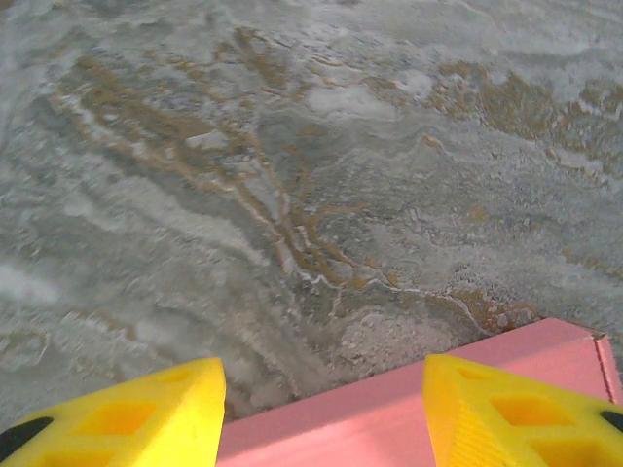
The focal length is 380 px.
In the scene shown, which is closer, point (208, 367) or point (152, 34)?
point (208, 367)

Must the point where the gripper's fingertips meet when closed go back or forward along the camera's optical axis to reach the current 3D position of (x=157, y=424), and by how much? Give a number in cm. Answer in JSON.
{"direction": "back", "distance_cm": 3.1}

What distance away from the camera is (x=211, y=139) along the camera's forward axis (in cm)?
16.2

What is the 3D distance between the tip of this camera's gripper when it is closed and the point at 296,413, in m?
0.065

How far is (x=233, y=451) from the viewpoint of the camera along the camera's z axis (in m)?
0.134

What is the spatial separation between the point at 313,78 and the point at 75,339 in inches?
5.88

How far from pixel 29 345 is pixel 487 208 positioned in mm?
205

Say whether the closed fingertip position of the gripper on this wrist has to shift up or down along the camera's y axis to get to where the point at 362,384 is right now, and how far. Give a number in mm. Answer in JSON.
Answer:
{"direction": "down", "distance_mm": 27}

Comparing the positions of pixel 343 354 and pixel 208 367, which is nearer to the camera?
pixel 208 367

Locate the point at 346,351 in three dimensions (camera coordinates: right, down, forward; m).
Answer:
(0.013, 0.051, 0.167)

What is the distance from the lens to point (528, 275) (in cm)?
17.4

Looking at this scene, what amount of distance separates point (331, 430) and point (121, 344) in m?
0.093

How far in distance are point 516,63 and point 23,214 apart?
0.224 m

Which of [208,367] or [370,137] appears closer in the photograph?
[208,367]

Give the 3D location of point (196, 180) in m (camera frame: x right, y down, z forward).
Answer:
(-0.051, -0.023, 0.161)

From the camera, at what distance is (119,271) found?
0.521 ft

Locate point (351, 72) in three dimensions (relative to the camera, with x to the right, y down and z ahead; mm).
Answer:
(16, -71, 167)

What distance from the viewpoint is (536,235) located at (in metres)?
0.175

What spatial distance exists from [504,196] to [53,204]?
19.6 cm

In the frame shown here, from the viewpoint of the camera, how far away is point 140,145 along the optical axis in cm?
15.9

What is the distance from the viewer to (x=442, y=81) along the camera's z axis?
6.72 inches

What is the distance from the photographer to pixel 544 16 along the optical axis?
0.175m

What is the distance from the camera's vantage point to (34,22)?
15.6 cm

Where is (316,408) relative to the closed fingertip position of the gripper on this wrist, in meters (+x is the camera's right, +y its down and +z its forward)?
(-0.001, 0.032, 0.054)

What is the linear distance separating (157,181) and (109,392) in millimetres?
106
